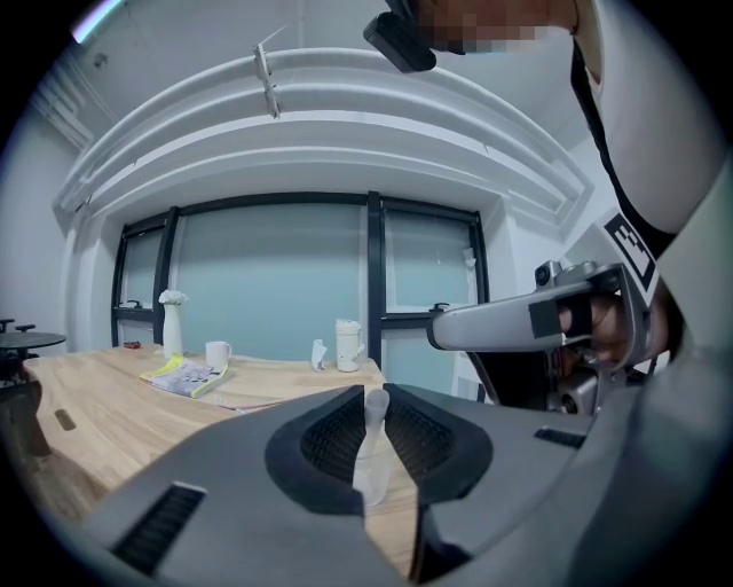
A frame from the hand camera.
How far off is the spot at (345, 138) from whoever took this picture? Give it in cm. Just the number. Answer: 81.4
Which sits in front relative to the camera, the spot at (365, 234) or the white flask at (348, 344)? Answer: white flask at (348, 344)
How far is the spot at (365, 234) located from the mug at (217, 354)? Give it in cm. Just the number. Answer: 103.5
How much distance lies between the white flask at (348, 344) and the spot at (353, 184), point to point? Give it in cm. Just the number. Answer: 97.1
